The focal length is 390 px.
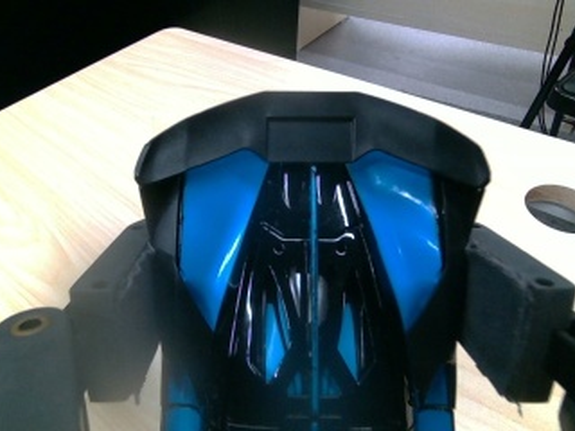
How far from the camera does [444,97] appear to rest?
1.530 m

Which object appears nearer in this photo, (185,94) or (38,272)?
(38,272)

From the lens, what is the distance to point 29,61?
29.97 inches

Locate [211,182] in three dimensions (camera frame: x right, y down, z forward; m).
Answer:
(-0.015, -0.006, 0.074)

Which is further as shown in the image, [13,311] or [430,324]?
[13,311]

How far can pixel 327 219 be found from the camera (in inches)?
2.89

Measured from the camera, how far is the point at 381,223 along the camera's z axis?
0.072 metres

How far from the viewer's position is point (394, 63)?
173.1cm

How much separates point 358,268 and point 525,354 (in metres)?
0.029

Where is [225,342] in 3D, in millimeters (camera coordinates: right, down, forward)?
(-12, 24, 72)

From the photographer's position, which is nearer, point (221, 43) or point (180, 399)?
point (180, 399)

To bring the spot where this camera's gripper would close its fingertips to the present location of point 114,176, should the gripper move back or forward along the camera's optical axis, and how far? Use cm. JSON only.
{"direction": "forward", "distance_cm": 24.0}

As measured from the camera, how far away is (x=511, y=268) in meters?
0.067

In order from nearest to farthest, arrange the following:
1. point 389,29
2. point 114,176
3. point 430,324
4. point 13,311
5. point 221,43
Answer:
point 430,324 → point 13,311 → point 114,176 → point 221,43 → point 389,29

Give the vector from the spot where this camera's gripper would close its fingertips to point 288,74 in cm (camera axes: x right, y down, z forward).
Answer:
(-0.2, -17.2, 34.5)

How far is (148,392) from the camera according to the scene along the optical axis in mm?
221

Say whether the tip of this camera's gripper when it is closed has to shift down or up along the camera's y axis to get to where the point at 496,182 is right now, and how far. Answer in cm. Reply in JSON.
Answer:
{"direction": "up", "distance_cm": 3.3}

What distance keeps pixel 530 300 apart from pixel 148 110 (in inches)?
16.99

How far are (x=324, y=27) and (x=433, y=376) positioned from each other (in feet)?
7.059

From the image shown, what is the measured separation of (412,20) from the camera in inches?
61.46

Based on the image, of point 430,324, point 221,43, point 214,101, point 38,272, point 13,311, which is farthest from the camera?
point 221,43

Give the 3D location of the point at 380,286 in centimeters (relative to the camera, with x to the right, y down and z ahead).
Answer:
(1.7, 1.3, 7.2)

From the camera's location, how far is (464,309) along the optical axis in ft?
0.252

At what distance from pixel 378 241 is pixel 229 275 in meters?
0.028

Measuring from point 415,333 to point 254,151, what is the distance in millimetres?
44

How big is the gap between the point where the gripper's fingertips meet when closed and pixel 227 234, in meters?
0.042

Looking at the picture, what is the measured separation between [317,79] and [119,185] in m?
0.247
